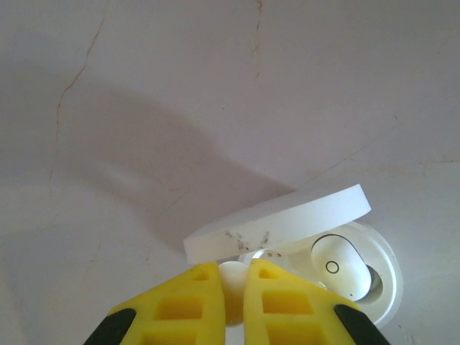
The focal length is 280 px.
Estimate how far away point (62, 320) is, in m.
0.206
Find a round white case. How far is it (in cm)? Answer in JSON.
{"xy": [384, 284], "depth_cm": 8.8}
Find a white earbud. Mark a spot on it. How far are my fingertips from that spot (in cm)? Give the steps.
Where the fingertips would meet: at (235, 277), depth: about 9.4 cm
White earbud: at (231, 281), depth: about 8.2 cm
Forward = object depth - fingertip depth = 8.2 - 9.4 = -1.2 cm
Right of the fingertips: about -0.1 cm
Down from the fingertips: about -0.3 cm
Distance = sqrt(forward^2 + right^2 + down^2) = sqrt((-1.2)^2 + (-0.1)^2 + (-0.3)^2) = 1.2 cm
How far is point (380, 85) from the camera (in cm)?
10.3
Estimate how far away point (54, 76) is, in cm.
20.5
